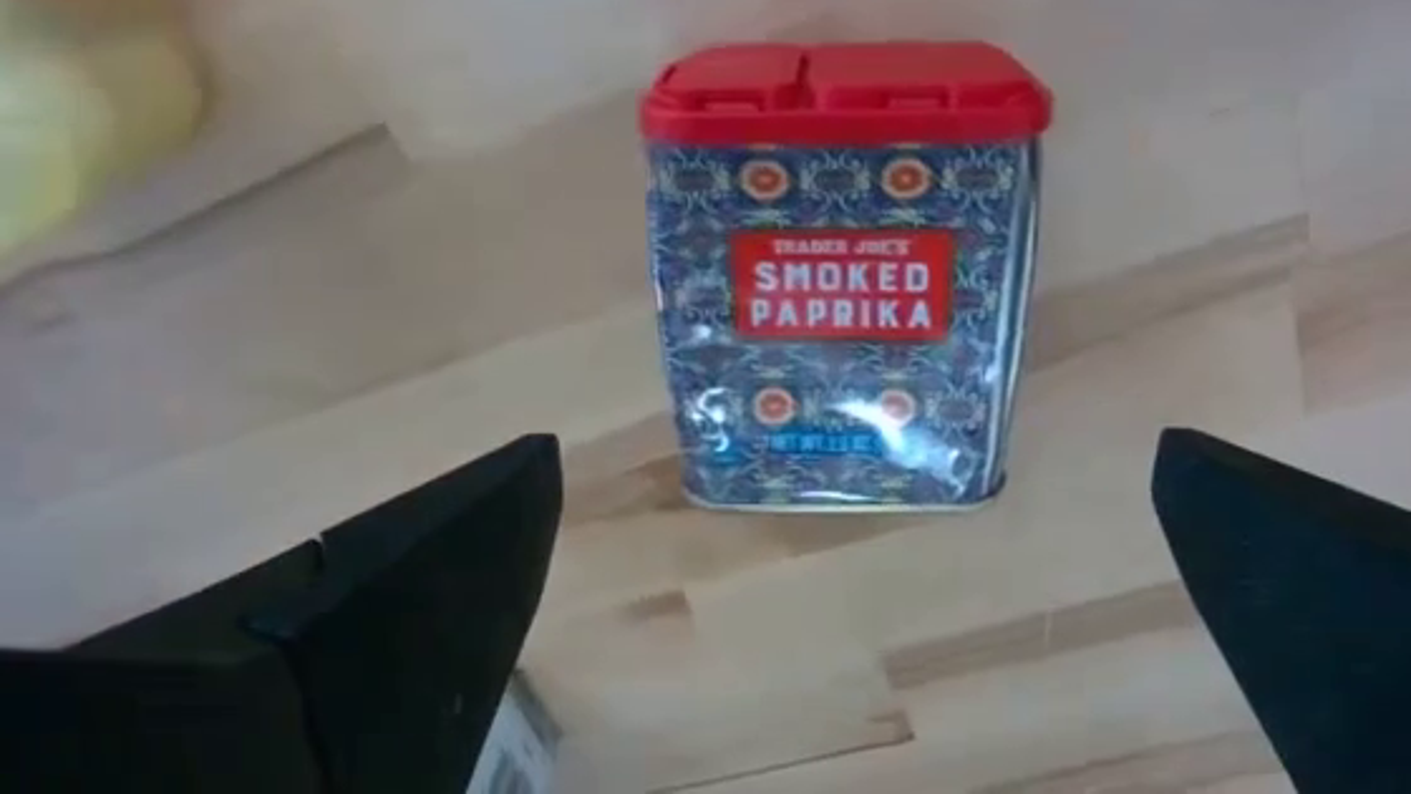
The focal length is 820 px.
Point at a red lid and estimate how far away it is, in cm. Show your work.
Location: (910, 89)
Opposite edges: (648, 94), (1049, 94)
Span in the image = 1049 - 648 = 401 px
Real span: about 6.4 cm
Distance from the camera = focal length * real span / span in the image = 820 * 6.4 / 401 = 13.1 cm
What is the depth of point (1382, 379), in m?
0.198
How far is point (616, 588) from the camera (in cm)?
24.2
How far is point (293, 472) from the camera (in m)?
0.226
